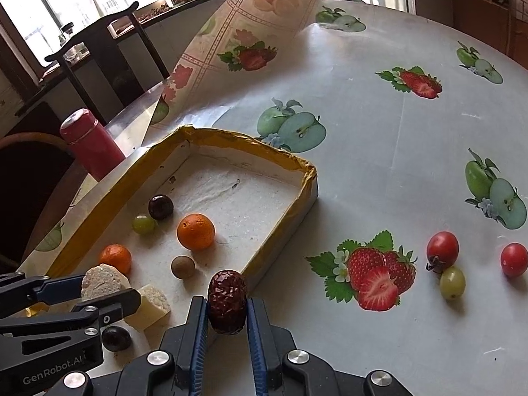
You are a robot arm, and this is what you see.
Measured across, the dark red date at (226, 290) comes to 0.7 inches.
In camera coordinates, the dark red date at (226, 290) has a depth of 4.8 inches.
The object referred to as the dark red date at (226, 290) is roughly 1.2 inches long.
